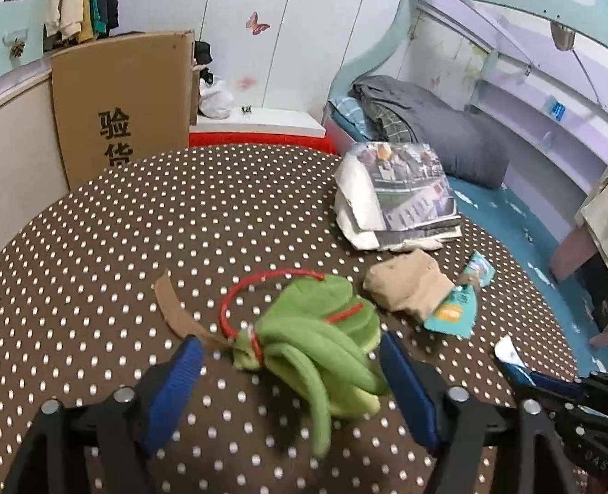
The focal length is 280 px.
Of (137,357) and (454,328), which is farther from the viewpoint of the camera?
(454,328)

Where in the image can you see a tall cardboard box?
(118, 104)

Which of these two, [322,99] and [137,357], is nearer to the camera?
[137,357]

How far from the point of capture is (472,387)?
14.9 centimetres

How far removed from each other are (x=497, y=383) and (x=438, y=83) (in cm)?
207.3

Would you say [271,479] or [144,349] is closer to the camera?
[271,479]

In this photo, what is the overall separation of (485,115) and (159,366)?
237.7 cm

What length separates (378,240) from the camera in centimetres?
21.7

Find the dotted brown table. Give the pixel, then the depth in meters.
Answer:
(104, 255), 0.158 meters

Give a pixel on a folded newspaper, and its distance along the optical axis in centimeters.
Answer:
[406,191], 25.0 centimeters

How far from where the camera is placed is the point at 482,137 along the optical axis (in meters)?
1.216

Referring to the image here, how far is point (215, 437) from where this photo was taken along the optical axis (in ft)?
0.337

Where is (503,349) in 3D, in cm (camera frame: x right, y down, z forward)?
(15.9, 7.7, 16.9)

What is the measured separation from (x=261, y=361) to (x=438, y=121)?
4.589 ft

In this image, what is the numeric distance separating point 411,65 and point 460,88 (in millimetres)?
503

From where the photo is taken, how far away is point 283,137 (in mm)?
1290

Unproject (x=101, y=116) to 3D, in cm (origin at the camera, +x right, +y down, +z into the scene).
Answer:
(-60.4, -41.2, 62.3)

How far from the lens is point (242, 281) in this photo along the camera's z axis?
0.173m

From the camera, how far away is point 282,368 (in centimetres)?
11.8

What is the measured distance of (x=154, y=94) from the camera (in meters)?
0.655
